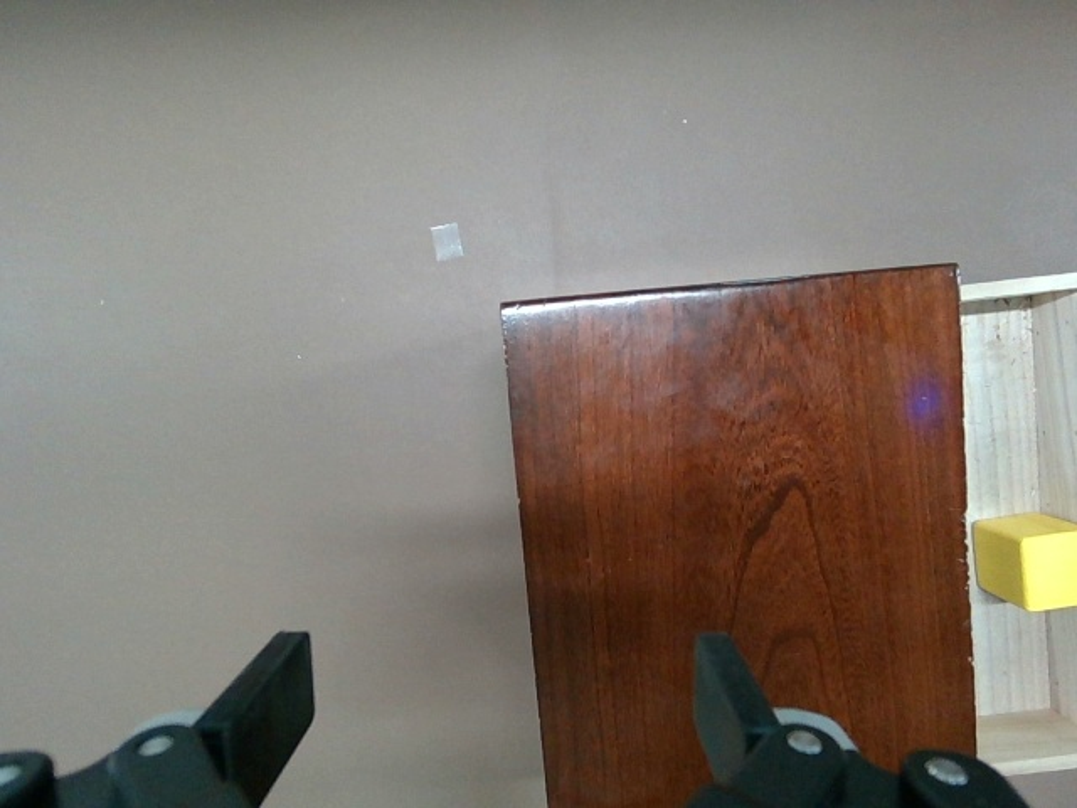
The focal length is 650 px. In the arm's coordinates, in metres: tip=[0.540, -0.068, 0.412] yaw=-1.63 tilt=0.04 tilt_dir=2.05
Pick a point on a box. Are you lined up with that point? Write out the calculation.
Box: at (741, 539)
Where the gripper would land: (538, 481)
Offset right in the picture: about 0.115 m
Offset up in the picture: about -0.035 m
Picture right, in the arm's axes = (cos(yaw), sin(yaw)) = (cos(-1.63), sin(-1.63)) = (-0.059, -0.998)
Picture up, in the arm's axes = (-sin(yaw), cos(yaw)) = (0.998, -0.059)
Move = offset right * picture right + offset up * picture up = 0.115 * (-0.059, -0.998) + (-0.035) * (0.998, -0.059) = (-0.042, -0.113) m
New position = tip + move = (0.540, -0.068) + (-0.042, -0.113) = (0.498, -0.181) m
Distance to move = sqrt((-0.042)^2 + (-0.113)^2) = 0.121 m
Lined up (within 0.02 m)? 0.121 >= 0.02, so no
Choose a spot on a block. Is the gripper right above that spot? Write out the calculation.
Block: at (1027, 563)
Where the gripper would land: (538, 481)
Offset right in the picture: about 0.315 m
Offset up in the picture: about -0.068 m
Picture right, in the arm's axes = (cos(yaw), sin(yaw)) = (cos(-1.63), sin(-1.63)) = (-0.059, -0.998)
Picture up, in the arm's axes = (-sin(yaw), cos(yaw)) = (0.998, -0.059)
Move = offset right * picture right + offset up * picture up = 0.315 * (-0.059, -0.998) + (-0.068) * (0.998, -0.059) = (-0.086, -0.310) m
New position = tip + move = (0.540, -0.068) + (-0.086, -0.310) = (0.454, -0.378) m
Distance to move = sqrt((-0.086)^2 + (-0.310)^2) = 0.322 m
Lined up (within 0.02 m)? 0.322 >= 0.02, so no
